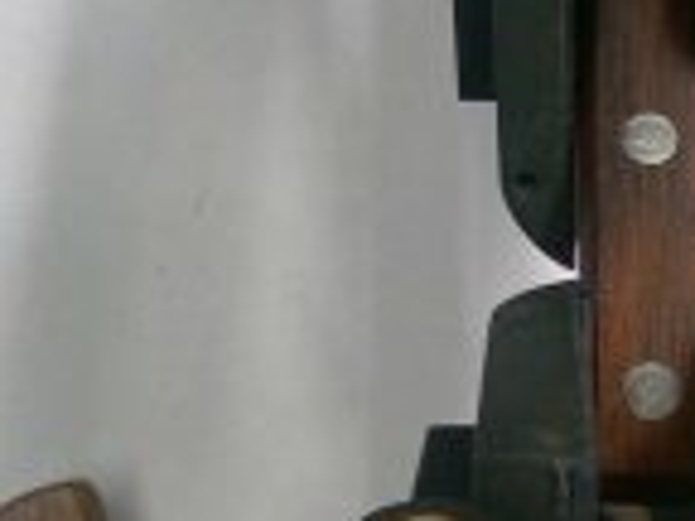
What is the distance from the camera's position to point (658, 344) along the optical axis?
90 mm

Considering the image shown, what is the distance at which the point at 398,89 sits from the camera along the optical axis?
20.6cm

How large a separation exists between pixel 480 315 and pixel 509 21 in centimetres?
9.7

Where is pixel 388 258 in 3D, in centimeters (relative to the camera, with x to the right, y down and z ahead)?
(0.8, 0.0, 19.4)

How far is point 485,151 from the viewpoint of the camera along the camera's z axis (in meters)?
0.199

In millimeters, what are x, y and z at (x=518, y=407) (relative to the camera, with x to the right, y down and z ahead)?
(13, 11, 78)

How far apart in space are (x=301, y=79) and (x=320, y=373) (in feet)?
0.195

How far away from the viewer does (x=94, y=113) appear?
212 mm

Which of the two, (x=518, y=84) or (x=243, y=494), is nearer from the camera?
(x=518, y=84)

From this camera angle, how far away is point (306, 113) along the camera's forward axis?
207mm

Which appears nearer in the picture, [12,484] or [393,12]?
[12,484]

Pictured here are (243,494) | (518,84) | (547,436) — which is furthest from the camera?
(243,494)

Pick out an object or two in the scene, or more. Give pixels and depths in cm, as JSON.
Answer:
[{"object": "wooden handle", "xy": [644, 238], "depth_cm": 9.1}]

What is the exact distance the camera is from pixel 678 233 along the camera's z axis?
0.090 metres

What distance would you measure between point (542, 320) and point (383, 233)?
0.107 meters

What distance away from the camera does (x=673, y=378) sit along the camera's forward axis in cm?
9.0

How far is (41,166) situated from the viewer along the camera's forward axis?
209 mm

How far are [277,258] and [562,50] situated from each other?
0.111 m
